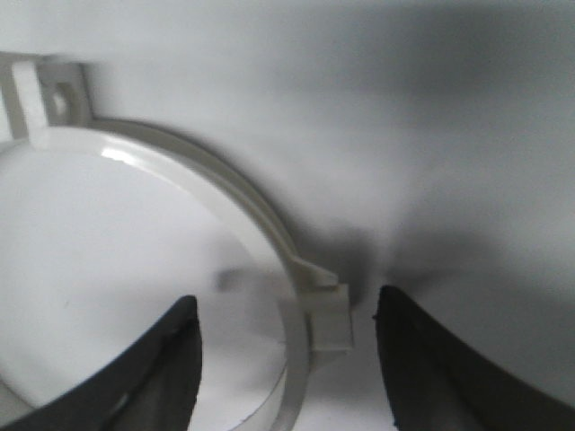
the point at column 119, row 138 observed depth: 10.6cm
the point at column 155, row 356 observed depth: 8.3cm
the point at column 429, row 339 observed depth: 8.6cm
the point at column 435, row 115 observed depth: 11.8cm
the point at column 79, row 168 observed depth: 13.3cm
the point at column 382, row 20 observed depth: 11.4cm
